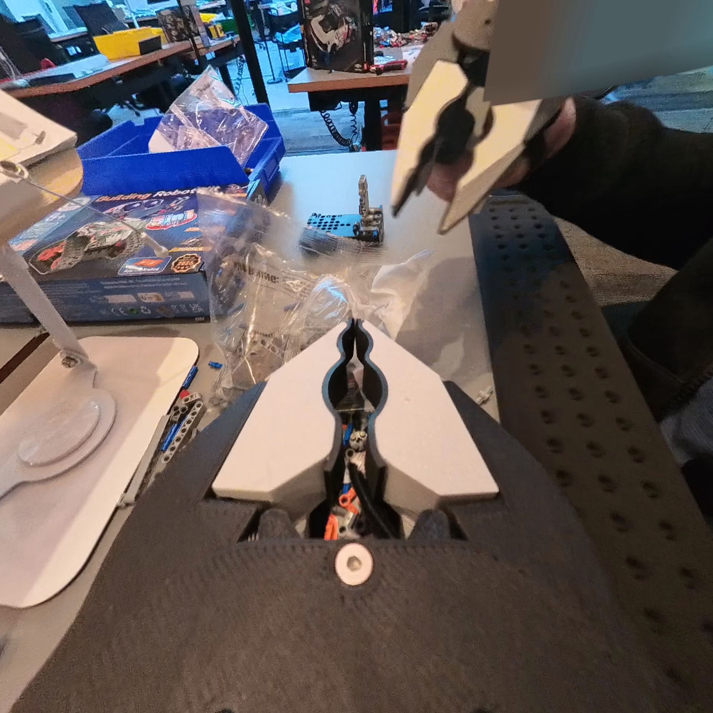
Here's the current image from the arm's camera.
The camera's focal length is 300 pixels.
* **the blue kit box at [111, 254] compared to the dark sleeve at [617, 162], nearer:** the dark sleeve
* **the blue bin at [181, 166] depth from viewpoint:** 43 centimeters
* **measured depth of the black perforated board at [559, 347]:** 25 centimeters
* **direct distance the blue kit box at [111, 254]–the dark sleeve at [617, 162]:** 51 centimeters
* **depth to pixel [637, 183]:** 27 centimeters
* **point-to-point distance the black perforated board at [559, 347]–the blue bin at [181, 166]:** 53 centimeters
* **pixel [66, 212] distance from viewpoint:** 44 centimeters
